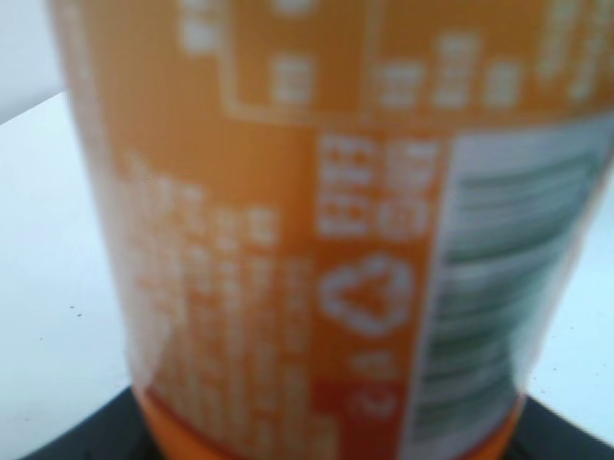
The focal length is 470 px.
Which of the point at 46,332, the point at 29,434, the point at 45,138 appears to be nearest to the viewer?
the point at 29,434

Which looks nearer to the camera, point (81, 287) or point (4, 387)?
point (4, 387)

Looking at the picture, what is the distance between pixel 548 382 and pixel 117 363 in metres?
0.182

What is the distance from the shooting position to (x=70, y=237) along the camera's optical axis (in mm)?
301

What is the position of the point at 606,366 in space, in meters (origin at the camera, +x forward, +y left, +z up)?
(0.201, -0.126, -0.064)

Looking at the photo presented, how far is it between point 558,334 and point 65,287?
0.249m

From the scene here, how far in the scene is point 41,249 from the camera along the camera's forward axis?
289 mm

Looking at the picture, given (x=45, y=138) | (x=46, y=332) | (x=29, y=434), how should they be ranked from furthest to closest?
(x=45, y=138) → (x=46, y=332) → (x=29, y=434)

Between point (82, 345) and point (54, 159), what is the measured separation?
0.243 metres

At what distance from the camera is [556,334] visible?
0.217 m

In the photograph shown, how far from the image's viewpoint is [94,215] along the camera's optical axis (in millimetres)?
323

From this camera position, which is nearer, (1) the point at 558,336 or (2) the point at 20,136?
(1) the point at 558,336

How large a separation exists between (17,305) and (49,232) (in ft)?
0.237

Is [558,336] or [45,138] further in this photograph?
[45,138]

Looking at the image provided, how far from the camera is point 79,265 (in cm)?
27.3

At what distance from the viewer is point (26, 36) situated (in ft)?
1.753

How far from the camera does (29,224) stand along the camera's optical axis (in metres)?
0.315

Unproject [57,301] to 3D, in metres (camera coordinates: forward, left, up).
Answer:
(0.248, 0.130, -0.045)

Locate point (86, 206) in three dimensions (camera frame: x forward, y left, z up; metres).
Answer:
(0.334, 0.155, 0.006)

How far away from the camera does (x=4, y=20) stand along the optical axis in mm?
502

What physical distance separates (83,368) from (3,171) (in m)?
0.256

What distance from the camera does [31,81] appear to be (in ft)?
1.798

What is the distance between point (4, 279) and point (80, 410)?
0.381 feet
